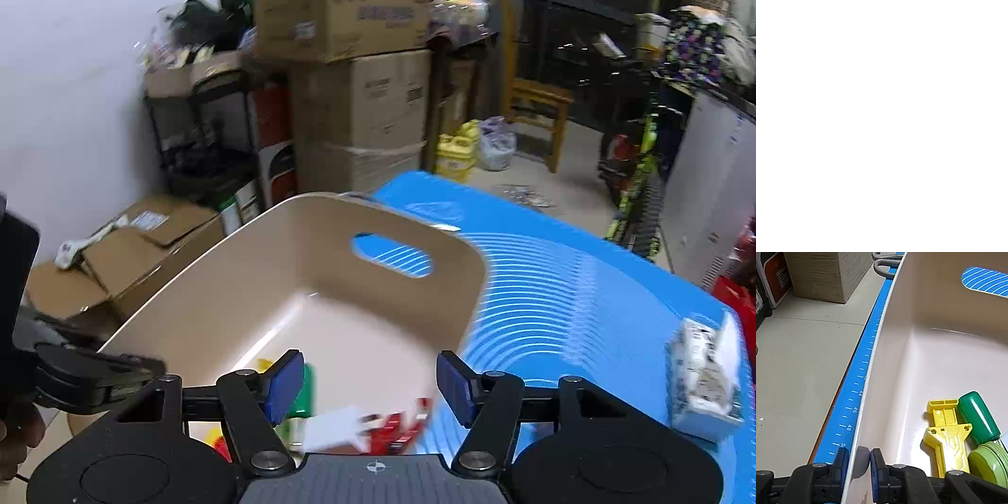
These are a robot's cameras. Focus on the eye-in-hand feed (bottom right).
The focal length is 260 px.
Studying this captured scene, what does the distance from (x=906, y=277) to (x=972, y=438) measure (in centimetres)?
16.1

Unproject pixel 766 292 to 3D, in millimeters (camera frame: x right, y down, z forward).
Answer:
(-462, -354, 946)

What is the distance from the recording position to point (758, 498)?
0.220 ft

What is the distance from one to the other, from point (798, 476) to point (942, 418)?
17.1cm

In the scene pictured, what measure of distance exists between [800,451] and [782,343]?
1.438ft

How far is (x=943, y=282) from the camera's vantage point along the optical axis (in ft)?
0.90

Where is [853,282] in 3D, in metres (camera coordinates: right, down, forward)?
(-0.115, -0.398, 1.031)

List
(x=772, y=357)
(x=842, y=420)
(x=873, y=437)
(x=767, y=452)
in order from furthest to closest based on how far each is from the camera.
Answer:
(x=772, y=357)
(x=767, y=452)
(x=842, y=420)
(x=873, y=437)

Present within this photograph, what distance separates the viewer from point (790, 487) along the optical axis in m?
0.08

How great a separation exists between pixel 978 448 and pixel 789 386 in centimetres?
72.0

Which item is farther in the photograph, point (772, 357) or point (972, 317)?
point (772, 357)

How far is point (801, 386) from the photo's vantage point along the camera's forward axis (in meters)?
0.82

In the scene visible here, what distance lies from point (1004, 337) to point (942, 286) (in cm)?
10.5

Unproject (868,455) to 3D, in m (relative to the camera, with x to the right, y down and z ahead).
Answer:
(-0.007, 0.043, 0.140)

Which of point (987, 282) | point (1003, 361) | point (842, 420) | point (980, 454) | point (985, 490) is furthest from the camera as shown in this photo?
point (987, 282)

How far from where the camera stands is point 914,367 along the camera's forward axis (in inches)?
11.29

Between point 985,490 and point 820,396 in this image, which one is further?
point 820,396

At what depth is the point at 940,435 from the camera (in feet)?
0.72

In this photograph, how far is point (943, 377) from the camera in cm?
28.2

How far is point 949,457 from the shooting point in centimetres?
20.9

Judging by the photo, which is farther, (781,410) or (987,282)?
(781,410)

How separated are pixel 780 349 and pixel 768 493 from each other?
0.91m

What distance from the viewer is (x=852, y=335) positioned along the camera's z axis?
94.0cm
